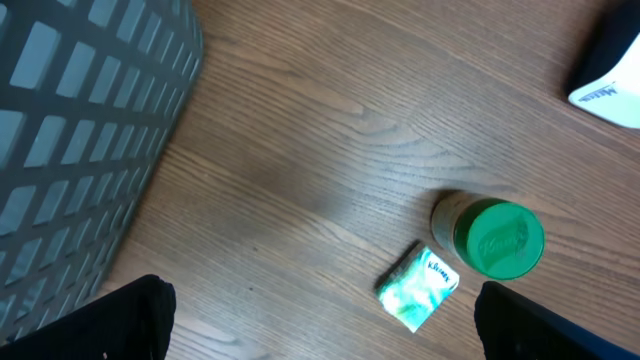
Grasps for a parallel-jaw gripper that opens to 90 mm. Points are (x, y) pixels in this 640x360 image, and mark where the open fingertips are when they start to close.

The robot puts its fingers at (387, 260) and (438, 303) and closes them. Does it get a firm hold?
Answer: Yes

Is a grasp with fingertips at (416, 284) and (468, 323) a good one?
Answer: No

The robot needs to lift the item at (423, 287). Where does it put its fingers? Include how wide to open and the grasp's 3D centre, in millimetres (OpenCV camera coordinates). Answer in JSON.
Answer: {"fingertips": [[378, 264], [449, 298]], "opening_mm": 86, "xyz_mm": [99, 106, 343]}

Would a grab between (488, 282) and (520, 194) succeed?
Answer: Yes

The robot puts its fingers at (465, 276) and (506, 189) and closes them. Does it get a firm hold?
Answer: Yes

